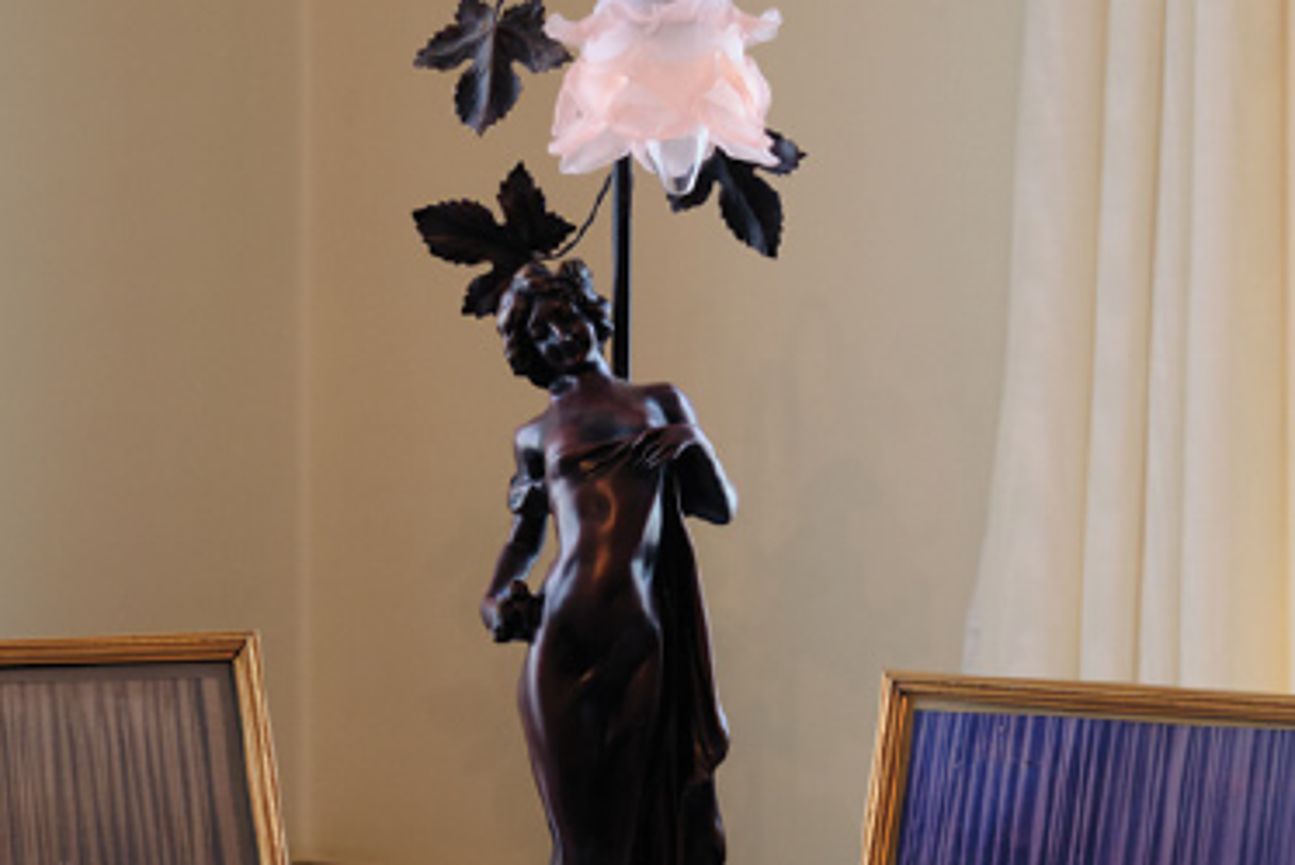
Prompt: How far is the bronze female figurine at pixel (x=598, y=741) from the pink glass flower lampshade at pixel (x=661, y=81) in feet?
Response: roughly 0.9 feet

Prompt: Work out how far point (x=675, y=119) is from the camera's viewpoint. Use feet.
Response: The depth is 5.1 feet.

Prompt: Looking at this photo, what's the depth of point (x=692, y=835) in feet?
Response: Estimated at 5.2 feet.

Prompt: what is distance of the bronze female figurine at pixel (x=598, y=741) to the camera
Use feet.
Response: It's 5.1 feet away.

Prompt: If I drew a straight line from point (x=1220, y=151) to point (x=1039, y=748), how long would it be in feet?
Response: Just about 1.5 feet.

Prompt: How much distance separates the camera from the pink glass flower lampshade at pixel (x=661, y=81) in feet?
Response: Depth: 5.1 feet.

Prompt: How much greater is the camera distance to point (x=1220, y=151) than to point (x=1039, y=748) in feet?
Response: Point (x=1220, y=151) is 1.1 feet farther back.

